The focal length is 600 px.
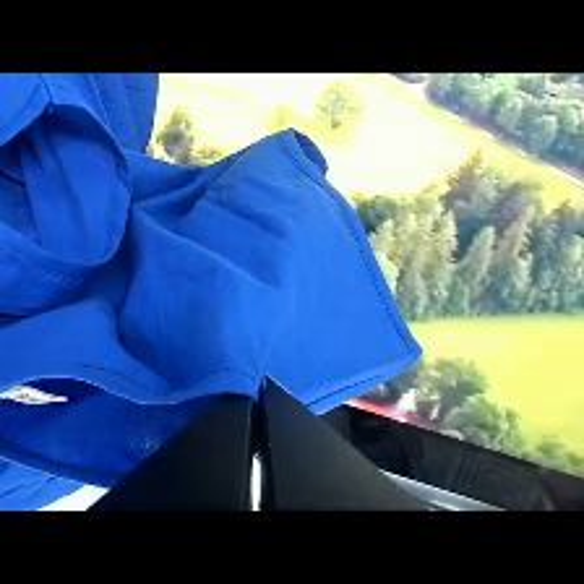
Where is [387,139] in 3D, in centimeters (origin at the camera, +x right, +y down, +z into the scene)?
(7.9, -10.9, 35.2)

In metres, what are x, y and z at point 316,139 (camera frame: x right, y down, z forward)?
(0.038, -0.110, 0.358)

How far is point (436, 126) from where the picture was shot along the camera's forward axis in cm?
34.7

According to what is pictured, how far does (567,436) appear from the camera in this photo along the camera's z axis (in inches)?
14.55

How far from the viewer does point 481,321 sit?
365 millimetres

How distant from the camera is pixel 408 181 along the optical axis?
35.5cm

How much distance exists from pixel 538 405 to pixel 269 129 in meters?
0.23

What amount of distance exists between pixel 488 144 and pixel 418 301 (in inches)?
3.85

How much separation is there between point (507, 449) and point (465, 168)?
0.574ft

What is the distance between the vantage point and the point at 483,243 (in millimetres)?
356

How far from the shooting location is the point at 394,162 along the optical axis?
354 millimetres

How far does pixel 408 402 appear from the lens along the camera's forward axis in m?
0.38

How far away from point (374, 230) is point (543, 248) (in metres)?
0.10

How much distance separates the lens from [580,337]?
0.36m

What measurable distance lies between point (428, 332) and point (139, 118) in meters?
0.22

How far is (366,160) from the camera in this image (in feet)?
1.17

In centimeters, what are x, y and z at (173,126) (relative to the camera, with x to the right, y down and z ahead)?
(-4.9, -12.1, 36.6)

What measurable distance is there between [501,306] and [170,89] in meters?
0.24
